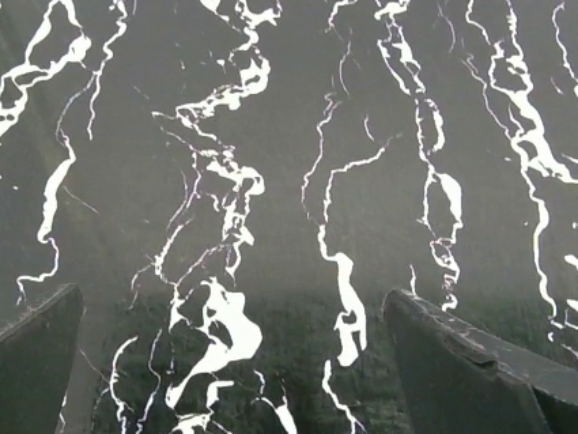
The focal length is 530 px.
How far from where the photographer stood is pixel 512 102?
0.310 meters

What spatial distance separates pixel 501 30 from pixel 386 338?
0.219 meters

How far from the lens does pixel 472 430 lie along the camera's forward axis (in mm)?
99

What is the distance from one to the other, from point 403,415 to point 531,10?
0.902 feet

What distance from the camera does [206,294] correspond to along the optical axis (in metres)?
0.233

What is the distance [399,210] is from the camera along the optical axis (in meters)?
0.265

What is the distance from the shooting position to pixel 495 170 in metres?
0.283

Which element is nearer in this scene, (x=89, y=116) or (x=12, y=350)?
(x=12, y=350)

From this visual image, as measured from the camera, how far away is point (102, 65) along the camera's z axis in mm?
302

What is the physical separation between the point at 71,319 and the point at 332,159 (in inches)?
6.83

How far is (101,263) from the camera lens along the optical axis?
0.236 metres

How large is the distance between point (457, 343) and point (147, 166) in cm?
19.7

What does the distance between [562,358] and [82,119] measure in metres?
0.259

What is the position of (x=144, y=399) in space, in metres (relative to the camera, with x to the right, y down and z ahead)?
(-0.058, 0.074, 0.206)

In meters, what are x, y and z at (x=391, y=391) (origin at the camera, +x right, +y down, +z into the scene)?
(0.041, 0.071, 0.218)

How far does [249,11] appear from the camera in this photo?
33.5cm

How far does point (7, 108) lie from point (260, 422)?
0.215m

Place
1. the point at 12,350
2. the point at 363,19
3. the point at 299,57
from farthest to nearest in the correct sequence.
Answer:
the point at 363,19 > the point at 299,57 > the point at 12,350

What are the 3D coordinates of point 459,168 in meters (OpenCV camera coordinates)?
(0.087, -0.025, 0.282)

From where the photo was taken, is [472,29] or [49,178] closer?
[49,178]

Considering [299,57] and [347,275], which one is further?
[299,57]

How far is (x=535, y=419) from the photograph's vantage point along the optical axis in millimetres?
79

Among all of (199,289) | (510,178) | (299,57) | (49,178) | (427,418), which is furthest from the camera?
(299,57)
